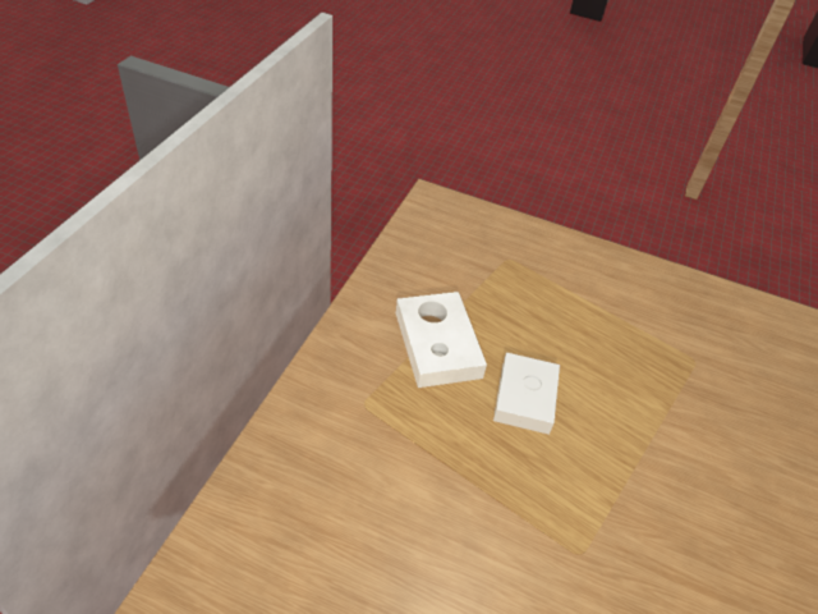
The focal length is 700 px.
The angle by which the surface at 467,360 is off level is 1 deg.
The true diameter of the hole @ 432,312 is 44mm.
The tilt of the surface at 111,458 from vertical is 0 deg.
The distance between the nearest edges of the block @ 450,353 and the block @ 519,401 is 25mm.
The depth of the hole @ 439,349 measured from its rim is 23mm.
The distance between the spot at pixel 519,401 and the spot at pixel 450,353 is 116mm.
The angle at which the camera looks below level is 47 deg.
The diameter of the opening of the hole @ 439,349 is 26mm.
